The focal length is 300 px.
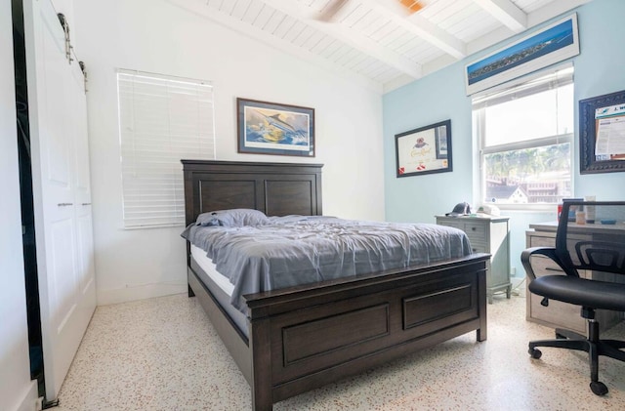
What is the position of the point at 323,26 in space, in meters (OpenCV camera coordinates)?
(0.12, -1.93, 3.27)

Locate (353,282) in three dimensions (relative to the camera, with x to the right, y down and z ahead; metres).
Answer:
(0.20, 0.39, 1.53)

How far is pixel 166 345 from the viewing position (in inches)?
83.8

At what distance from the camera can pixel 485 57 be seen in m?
3.20

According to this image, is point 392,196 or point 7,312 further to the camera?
point 392,196

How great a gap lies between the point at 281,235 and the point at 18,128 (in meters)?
1.47

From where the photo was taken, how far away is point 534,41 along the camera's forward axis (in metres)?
2.79

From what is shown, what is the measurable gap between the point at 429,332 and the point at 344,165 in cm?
283

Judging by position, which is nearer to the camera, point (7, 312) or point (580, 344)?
point (7, 312)

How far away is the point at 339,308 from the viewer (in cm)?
151

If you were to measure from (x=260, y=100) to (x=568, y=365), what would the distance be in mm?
3628

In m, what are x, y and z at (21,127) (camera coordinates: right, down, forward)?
(-1.48, -0.40, 1.54)

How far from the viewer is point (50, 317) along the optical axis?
1.54 m

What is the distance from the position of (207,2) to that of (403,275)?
11.4 feet

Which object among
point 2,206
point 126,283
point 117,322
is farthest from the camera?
point 126,283

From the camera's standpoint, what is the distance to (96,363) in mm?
1911

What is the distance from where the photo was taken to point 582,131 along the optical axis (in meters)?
2.51

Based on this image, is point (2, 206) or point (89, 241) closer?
point (2, 206)

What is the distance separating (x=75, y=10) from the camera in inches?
113

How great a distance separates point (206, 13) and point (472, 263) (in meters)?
3.61

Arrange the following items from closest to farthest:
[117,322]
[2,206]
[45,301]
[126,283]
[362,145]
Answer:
[2,206] → [45,301] → [117,322] → [126,283] → [362,145]

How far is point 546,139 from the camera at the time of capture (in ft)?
9.41

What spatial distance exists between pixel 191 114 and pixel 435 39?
8.95ft
